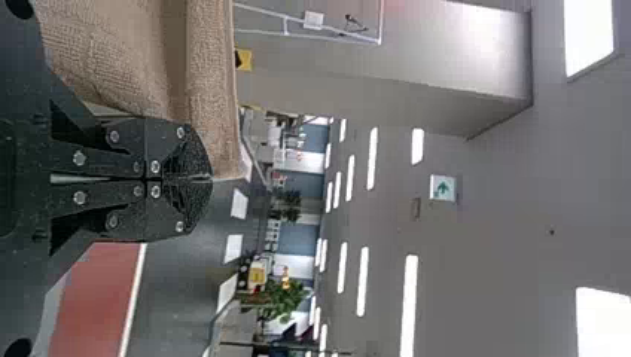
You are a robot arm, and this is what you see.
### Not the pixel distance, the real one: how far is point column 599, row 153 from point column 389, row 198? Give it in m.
3.60

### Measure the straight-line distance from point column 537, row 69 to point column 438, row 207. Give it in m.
1.65

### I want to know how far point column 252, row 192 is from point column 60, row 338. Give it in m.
7.02

